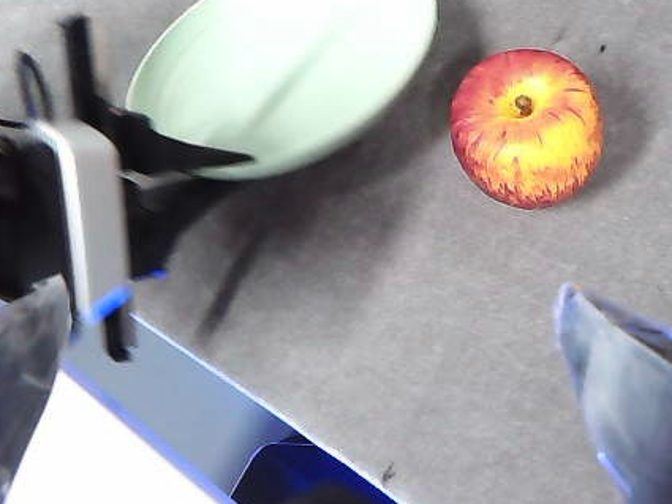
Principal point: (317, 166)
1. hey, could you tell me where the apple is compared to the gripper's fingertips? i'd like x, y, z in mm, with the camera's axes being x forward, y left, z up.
(185, -94, 44)
